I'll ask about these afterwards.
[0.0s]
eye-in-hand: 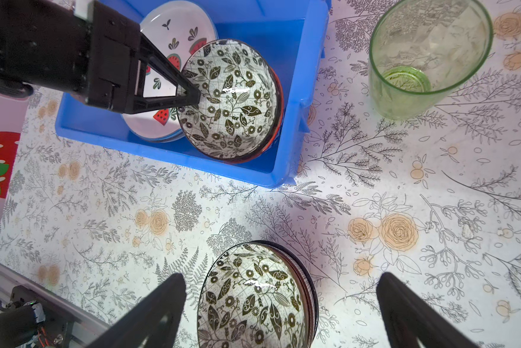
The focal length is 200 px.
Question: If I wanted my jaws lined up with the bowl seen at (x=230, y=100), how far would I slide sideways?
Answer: 2.4 in to the left.

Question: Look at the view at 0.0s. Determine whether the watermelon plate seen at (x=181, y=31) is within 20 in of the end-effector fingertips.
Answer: Yep.

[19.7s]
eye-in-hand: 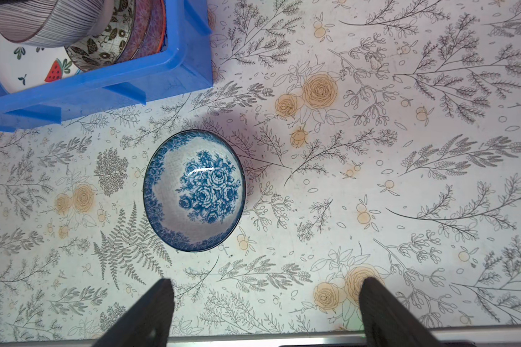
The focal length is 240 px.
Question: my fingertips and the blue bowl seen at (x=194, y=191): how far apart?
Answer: 8.6 in.

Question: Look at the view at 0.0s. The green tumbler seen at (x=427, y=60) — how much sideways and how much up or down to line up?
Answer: 6.5 in to the right, 3.6 in up.

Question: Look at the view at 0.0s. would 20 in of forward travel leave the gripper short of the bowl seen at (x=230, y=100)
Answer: Nope.

